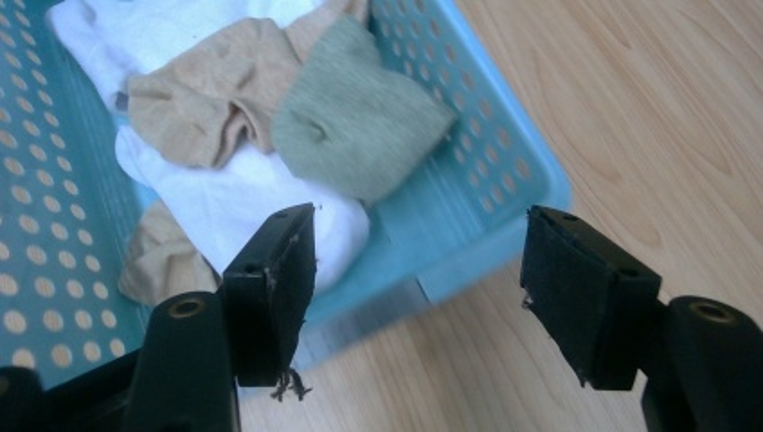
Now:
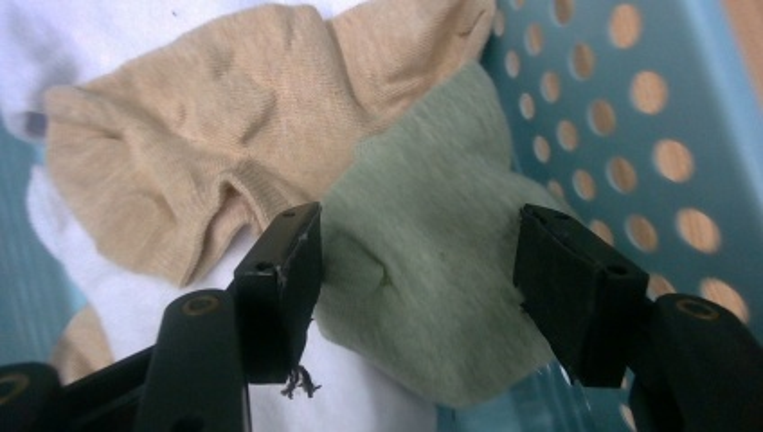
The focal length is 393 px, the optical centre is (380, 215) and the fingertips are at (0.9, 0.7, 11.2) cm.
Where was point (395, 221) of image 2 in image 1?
[323, 103]
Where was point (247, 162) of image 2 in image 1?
[242, 98]
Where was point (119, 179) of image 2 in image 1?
[171, 118]
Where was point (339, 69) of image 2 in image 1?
[289, 47]
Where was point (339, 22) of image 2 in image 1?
[288, 29]
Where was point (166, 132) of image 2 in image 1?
[195, 92]
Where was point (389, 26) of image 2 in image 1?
[315, 23]
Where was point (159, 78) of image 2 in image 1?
[189, 65]
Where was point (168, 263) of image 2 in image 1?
[202, 152]
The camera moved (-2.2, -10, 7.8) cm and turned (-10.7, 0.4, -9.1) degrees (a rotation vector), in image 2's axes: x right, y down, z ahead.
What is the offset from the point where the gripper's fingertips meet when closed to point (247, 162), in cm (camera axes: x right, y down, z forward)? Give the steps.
In image 1: (242, 98)
Lens distortion: small
Corrected for the turn = (242, 98) rotated by (10.7, -0.4, 9.1) degrees = (255, -11)
Disparity in y = -11 - 162 = -173 px
Pixels from centre = -11 - 215 = -226 px
Depth = (focal length * move down - pixels from centre * move ahead) / disparity = (393 * (-10) - (-226) * 7.8) / (-173) = (-3930 - (-1762.8)) / (-173) = -2167.2 / (-173) = 12.5 cm
Right of the camera = (x - centre x) * depth / focal length = (247 - 380) * 12.5 / 393 = -4.2 cm
Down from the camera = (y - centre y) * depth / focal length = (162 - 215) * 12.5 / 393 = -1.7 cm
Offset = (right, down, depth) - fingertips = (-4.2, -1.7, 12.5) - (0.9, 0.7, 11.2) = (-5.1, -2.4, 1.3) cm
If I closed now, would that point be between the fingertips? no
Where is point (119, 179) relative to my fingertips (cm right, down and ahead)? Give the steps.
In image 1: (171, 118)
Lens distortion: small
Corrected for the turn = (171, 118) rotated by (10.7, -0.4, 9.1) degrees = (177, -1)
Disparity in y = -1 - 179 = -180 px
Pixels from centre = -1 - 215 = -216 px
Depth = (focal length * move down - pixels from centre * move ahead) / disparity = (393 * (-10) - (-216) * 7.8) / (-180) = (-3930 - (-1684.8)) / (-180) = -2245.2 / (-180) = 12.5 cm
Right of the camera = (x - centre x) * depth / focal length = (119 - 380) * 12.5 / 393 = -8.3 cm
Down from the camera = (y - centre y) * depth / focal length = (179 - 215) * 12.5 / 393 = -1.1 cm
Offset = (right, down, depth) - fingertips = (-8.3, -1.1, 12.5) - (0.9, 0.7, 11.2) = (-9.2, -1.8, 1.3) cm
If I closed now, would that point be between the fingertips? no
